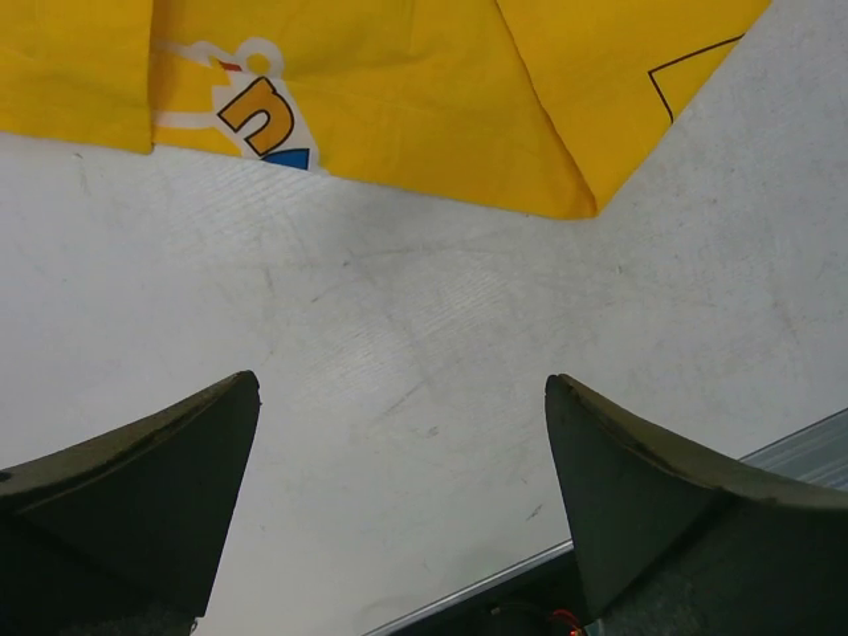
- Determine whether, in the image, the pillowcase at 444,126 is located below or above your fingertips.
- above
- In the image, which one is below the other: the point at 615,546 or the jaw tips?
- the point at 615,546
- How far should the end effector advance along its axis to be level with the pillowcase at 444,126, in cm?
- 18.9 cm
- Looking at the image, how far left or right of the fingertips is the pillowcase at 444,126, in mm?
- right by 15 mm
